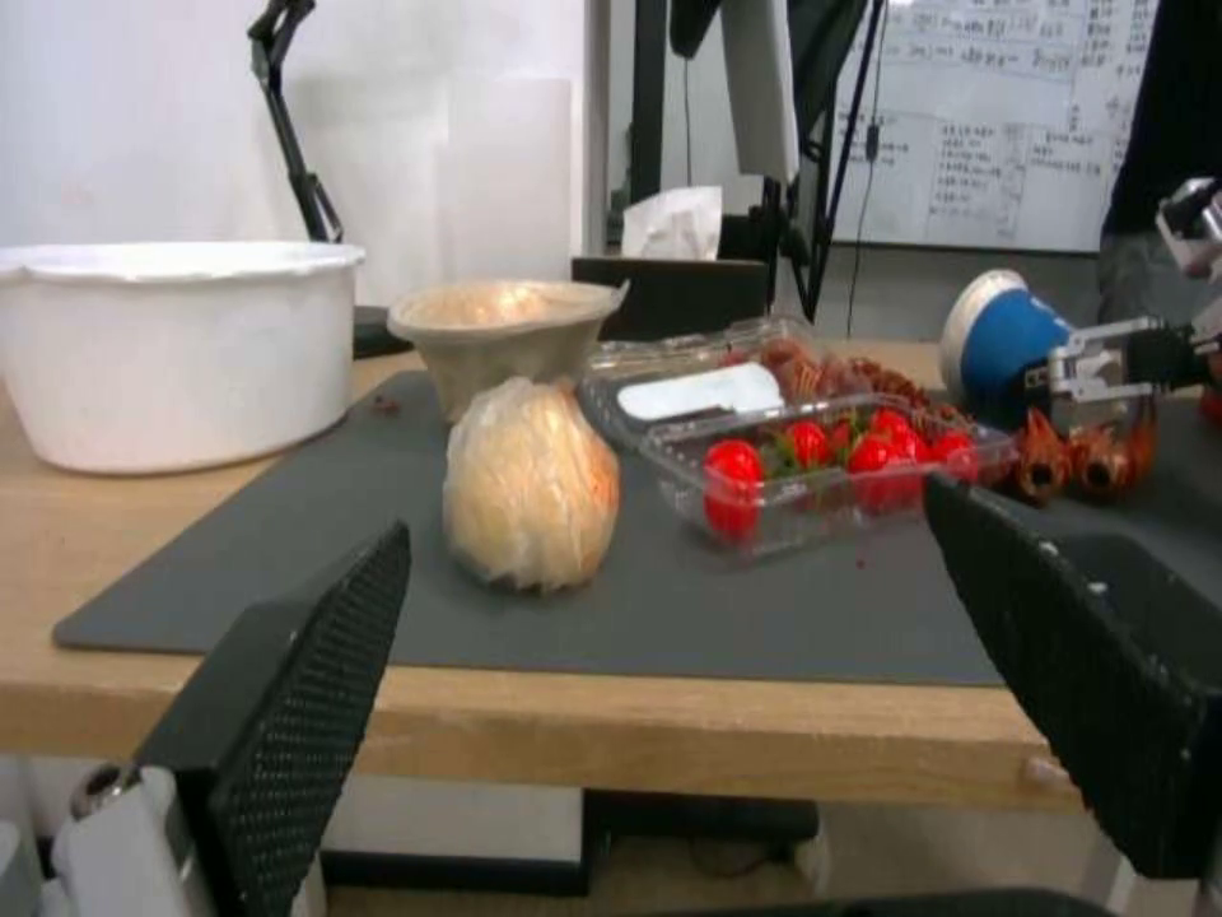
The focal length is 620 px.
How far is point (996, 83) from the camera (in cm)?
231.8
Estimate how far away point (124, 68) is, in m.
0.761
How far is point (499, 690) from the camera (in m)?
0.211
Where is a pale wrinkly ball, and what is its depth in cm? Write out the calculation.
Pixel: (532, 475)
Edges: (447, 474), (619, 493)
Apparent span = sqrt((619 - 447)^2 + (493 - 474)^2) = 173 px
Real span ≈ 7.4 cm
Distance from the camera = focal length * real span / apparent span = 620 * 7.4 / 173 = 26.5 cm
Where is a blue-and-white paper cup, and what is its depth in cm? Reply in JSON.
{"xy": [999, 333], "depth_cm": 49.3}
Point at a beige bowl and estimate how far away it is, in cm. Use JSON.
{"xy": [481, 335], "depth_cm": 37.9}
